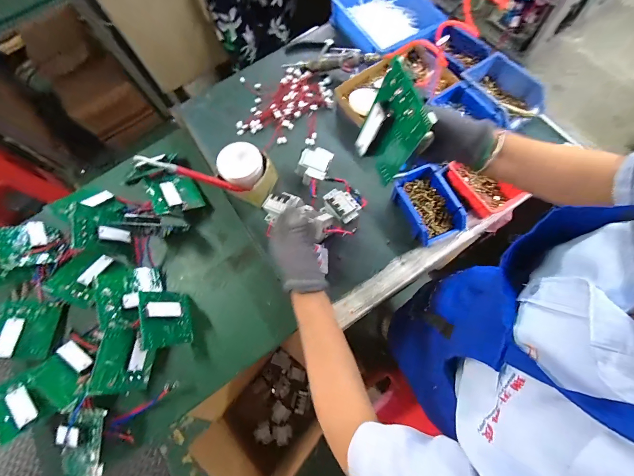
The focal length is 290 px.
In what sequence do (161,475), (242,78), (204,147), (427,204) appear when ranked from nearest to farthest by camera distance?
(427,204) < (204,147) < (242,78) < (161,475)

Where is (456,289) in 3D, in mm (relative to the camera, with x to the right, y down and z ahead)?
(282, 103, 581)

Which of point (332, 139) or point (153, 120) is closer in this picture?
point (332, 139)

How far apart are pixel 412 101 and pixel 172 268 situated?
66.6 cm

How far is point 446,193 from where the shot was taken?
24.01 inches

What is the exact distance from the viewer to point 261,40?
1.459 meters

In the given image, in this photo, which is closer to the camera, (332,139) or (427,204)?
(427,204)

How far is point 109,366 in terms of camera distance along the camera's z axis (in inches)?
23.13

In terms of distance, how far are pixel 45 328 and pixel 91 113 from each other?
4.521 ft

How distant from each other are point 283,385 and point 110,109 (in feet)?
5.627

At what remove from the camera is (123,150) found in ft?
5.672

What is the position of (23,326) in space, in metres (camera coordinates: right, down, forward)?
(-0.682, 0.205, 0.670)

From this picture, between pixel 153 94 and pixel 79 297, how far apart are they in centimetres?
131.1

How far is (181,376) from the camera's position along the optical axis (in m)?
0.660

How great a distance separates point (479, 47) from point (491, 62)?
0.216 ft

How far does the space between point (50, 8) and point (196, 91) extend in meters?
0.632

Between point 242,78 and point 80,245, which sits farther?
point 242,78

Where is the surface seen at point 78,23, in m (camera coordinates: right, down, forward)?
(-1.124, -1.011, 1.359)

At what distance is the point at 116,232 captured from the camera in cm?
72.5

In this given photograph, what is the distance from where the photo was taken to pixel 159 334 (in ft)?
1.980

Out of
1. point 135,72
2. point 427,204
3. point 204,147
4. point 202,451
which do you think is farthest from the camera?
point 135,72

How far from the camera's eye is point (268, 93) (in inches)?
34.49

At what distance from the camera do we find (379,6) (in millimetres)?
872
